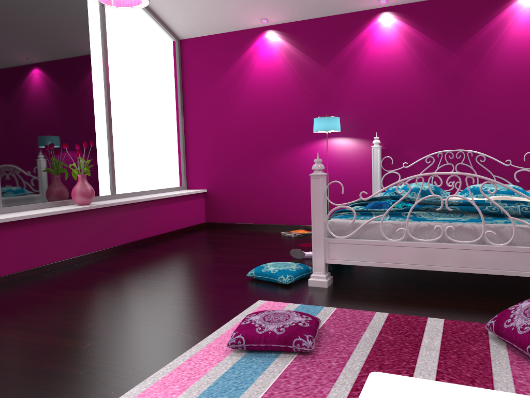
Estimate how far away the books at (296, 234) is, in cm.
535.3
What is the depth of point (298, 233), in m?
5.334
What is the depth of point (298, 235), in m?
5.343
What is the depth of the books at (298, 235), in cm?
534.6
